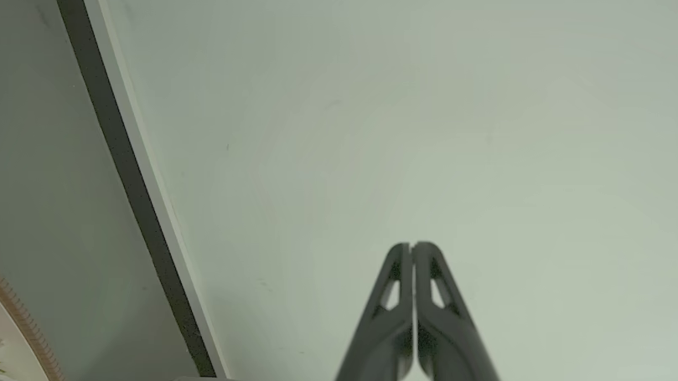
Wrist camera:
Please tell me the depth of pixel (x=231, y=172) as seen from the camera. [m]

0.725 meters

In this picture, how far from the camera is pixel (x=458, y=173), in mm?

654 millimeters

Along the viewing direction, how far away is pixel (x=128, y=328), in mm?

772 millimeters

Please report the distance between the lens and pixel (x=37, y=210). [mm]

606 millimeters

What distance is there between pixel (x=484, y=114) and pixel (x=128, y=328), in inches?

28.2 inches

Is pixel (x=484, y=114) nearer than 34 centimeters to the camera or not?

Nope

